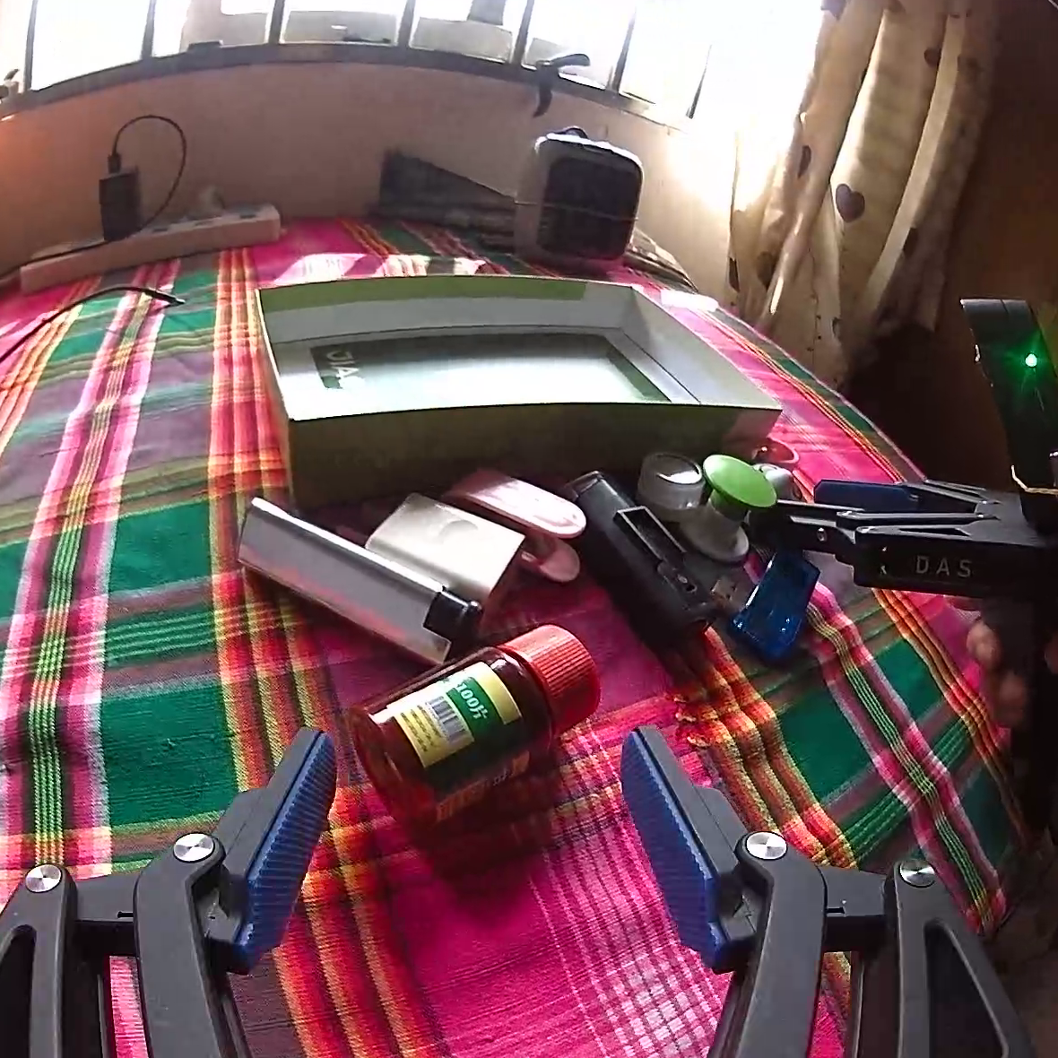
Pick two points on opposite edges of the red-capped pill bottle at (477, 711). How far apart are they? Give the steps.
True size ≈ 2.8 cm
Opposite edges: (455, 663), (508, 777)
Size in the image = sqrt((508 - 455)^2 + (777 - 663)^2) = 126 px
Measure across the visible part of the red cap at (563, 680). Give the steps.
True size ≈ 2.5 cm
Opposite edges: (532, 630), (587, 717)
Size in the image = sqrt((587 - 532)^2 + (717 - 630)^2) = 103 px
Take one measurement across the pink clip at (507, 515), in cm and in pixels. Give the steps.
True size ≈ 4.5 cm
Opposite edges: (453, 488), (571, 547)
Size in the image = sqrt((571 - 453)^2 + (547 - 488)^2) = 132 px
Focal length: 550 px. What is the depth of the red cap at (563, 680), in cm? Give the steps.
Distance = focal length * true size / size in the image = 550 * 2.5 / 103 = 13.3 cm
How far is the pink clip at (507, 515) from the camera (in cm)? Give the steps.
Distance = focal length * true size / size in the image = 550 * 4.5 / 132 = 18.8 cm
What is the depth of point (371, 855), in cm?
11.9
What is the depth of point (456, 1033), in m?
0.09
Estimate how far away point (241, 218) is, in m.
0.39
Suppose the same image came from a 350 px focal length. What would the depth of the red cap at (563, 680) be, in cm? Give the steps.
Distance = focal length * true size / size in the image = 350 * 2.5 / 103 = 8.5 cm
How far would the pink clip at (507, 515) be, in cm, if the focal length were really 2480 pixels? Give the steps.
Distance = focal length * true size / size in the image = 2480 * 4.5 / 132 = 84.5 cm
